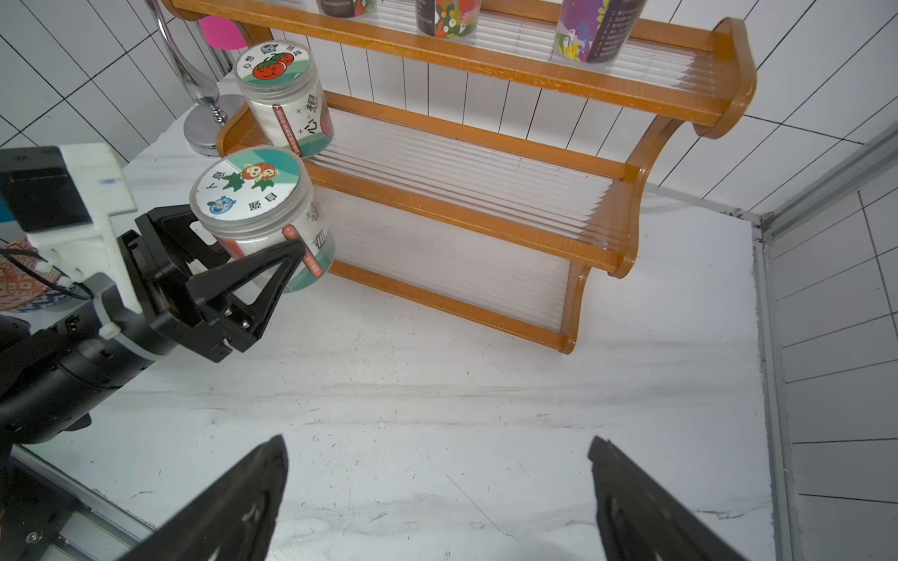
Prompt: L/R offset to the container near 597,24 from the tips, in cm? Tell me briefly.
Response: 11.3 cm to the right or so.

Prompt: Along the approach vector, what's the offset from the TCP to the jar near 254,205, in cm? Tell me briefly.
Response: 15.8 cm along the approach axis.

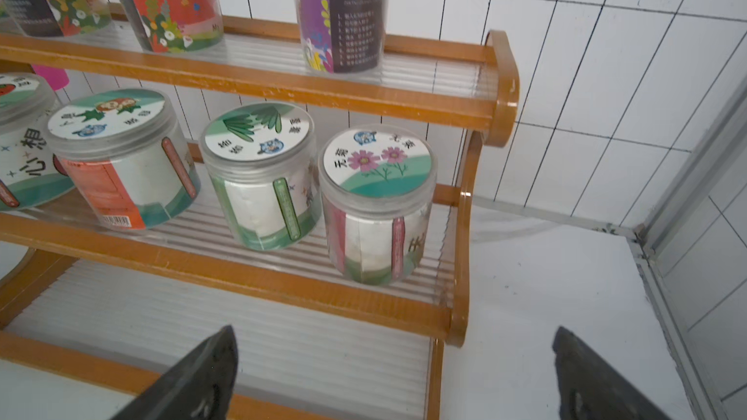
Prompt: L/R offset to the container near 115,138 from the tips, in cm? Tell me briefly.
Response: 20.3 cm to the left or so.

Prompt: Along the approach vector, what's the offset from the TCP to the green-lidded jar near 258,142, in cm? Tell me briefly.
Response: 15.6 cm along the approach axis.

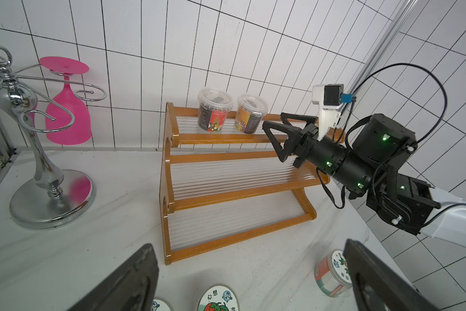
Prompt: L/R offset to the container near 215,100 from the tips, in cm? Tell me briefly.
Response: 5.9 cm to the left or so.

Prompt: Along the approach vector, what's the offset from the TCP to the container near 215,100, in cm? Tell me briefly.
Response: 29.4 cm along the approach axis.

